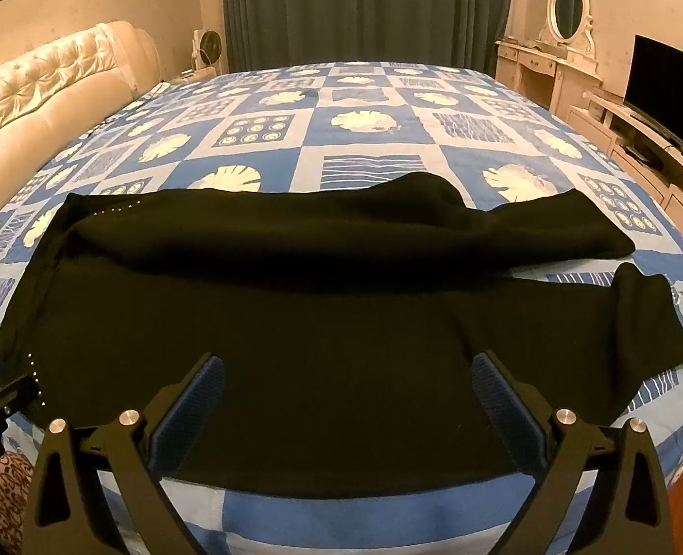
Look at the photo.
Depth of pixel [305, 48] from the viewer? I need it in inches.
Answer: Approx. 87.9 inches
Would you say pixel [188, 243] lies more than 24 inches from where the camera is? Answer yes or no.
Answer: No
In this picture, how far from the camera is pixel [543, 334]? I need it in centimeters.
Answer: Approx. 20.9 centimeters
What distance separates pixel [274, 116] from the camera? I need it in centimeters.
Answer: Approx. 60.9 centimeters
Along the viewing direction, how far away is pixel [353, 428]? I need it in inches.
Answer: Approx. 6.8 inches
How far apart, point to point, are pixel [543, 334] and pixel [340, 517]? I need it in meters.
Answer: Approx. 0.209 meters
